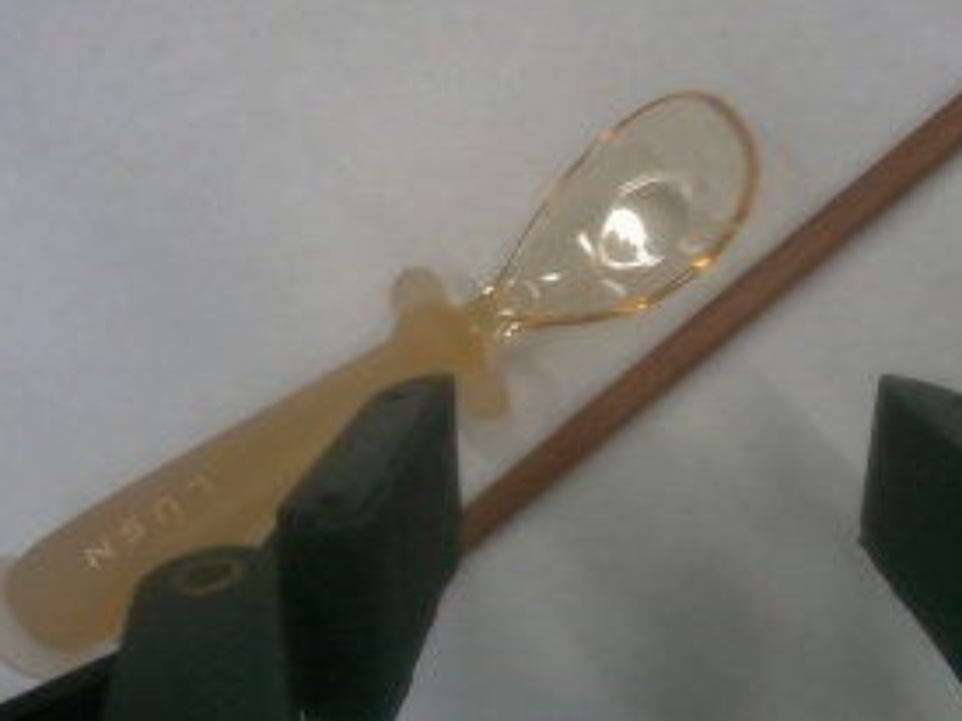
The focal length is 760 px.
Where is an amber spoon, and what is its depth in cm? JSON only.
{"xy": [624, 239], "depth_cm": 12.7}
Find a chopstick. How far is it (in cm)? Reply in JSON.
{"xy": [834, 218], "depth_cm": 12.6}
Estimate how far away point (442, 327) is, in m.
0.120
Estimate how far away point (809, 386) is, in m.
0.124
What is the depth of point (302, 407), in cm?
11.8
